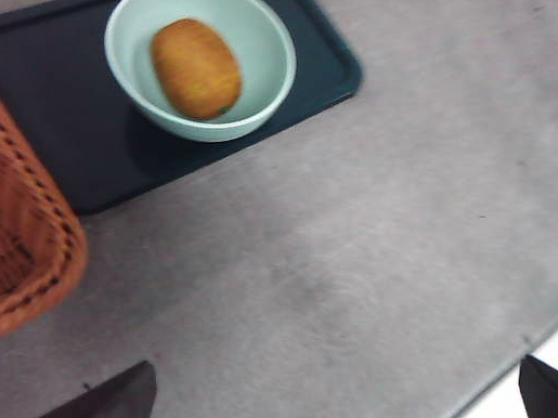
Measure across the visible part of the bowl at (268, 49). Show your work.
Real span ≈ 12.1 cm
Opposite edges: (109, 68), (296, 68)
Span in the image = 296 - 109 = 187 px
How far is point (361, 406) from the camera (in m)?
0.345
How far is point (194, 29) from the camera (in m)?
0.351
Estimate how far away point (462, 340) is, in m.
0.381
